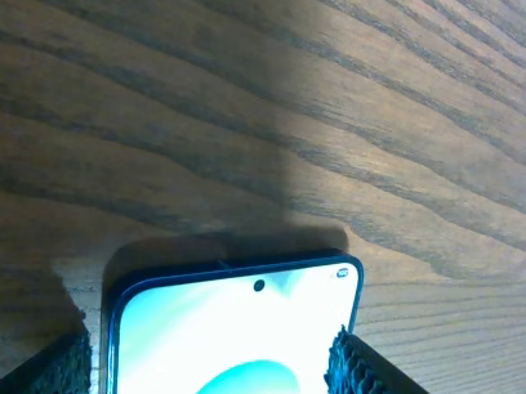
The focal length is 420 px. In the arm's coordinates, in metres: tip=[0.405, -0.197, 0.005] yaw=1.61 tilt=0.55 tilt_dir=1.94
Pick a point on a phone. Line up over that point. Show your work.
Phone: pixel (223, 330)
Going straight down, the gripper lands at: (192, 340)
Gap right in the picture ≈ 0.009 m
Gap up in the picture ≈ 0.000 m
Picture right, in the arm's axes = (cos(yaw), sin(yaw)) = (cos(1.61), sin(1.61)) = (-0.039, 0.999)
Picture up, in the arm's axes = (-sin(yaw), cos(yaw)) = (-0.999, -0.039)
Move = gap right × picture right + gap up × picture up = 0.009 × (-0.039, 0.999) + 0.000 × (-0.999, -0.039) = (0.000, 0.009) m
Goal = tip + move = (0.405, -0.197) + (0.000, 0.009) = (0.405, -0.188) m
Distance to move = √(0.000² + 0.009²) = 0.009 m
Lined up already (within 0.02 m)? 0.009 < 0.02, so yes
